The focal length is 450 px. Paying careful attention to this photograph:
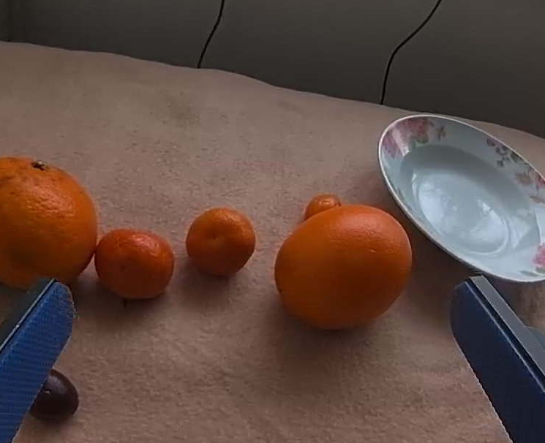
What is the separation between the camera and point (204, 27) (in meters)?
0.49

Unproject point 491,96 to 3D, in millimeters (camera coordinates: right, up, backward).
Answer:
(336, 180, -609)

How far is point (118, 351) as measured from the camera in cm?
20.6

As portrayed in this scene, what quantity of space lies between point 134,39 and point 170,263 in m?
0.39

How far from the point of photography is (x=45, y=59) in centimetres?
34.7

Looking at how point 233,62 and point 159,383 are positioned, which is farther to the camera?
point 233,62

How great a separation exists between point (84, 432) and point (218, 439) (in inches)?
2.36

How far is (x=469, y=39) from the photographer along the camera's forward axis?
21.10 inches

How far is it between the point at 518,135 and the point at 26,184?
0.51m

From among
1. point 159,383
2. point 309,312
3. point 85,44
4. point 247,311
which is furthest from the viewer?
point 85,44

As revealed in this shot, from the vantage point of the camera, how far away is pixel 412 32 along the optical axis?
52.2 cm

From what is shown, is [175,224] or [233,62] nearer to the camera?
[175,224]

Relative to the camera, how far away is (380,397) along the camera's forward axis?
221 millimetres

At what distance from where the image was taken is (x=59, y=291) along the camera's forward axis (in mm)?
106

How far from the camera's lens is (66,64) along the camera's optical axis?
350mm

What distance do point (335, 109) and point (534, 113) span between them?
0.45m

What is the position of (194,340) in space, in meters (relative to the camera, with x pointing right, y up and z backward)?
(-0.039, -0.061, -0.221)

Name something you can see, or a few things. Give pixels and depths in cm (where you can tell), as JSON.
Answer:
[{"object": "plate", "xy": [527, 167], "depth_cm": 36.6}, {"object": "tiny tangerine", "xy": [320, 207]}, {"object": "cloth", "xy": [241, 430], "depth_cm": 19.5}]
